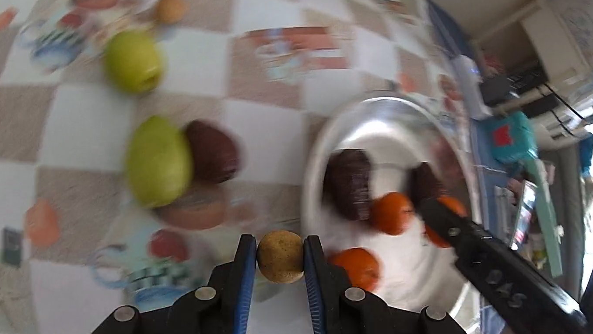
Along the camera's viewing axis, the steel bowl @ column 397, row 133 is 25 centimetres out.
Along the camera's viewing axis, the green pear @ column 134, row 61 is 13 centimetres out.
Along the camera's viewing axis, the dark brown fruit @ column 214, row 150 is 15 centimetres out.
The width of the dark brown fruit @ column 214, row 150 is 3 centimetres.
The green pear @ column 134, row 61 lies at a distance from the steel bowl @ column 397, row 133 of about 23 centimetres.
